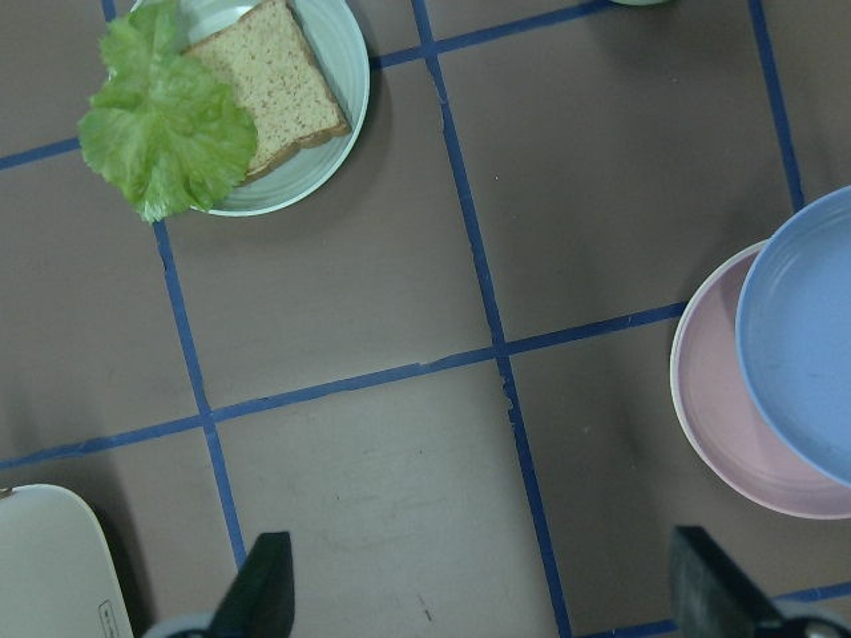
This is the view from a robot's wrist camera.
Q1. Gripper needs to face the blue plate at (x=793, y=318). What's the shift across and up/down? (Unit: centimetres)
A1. right 25.7cm and up 2.6cm

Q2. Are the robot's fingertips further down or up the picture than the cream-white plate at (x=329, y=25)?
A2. down

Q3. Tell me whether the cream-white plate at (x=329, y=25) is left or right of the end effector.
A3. left

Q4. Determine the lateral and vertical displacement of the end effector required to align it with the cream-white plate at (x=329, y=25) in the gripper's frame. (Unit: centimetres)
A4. left 9.1cm and up 24.6cm

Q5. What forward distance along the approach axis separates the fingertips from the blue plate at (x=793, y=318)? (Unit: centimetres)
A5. 30.6cm

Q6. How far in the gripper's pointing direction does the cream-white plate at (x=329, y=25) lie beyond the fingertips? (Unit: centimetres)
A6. 33.9cm

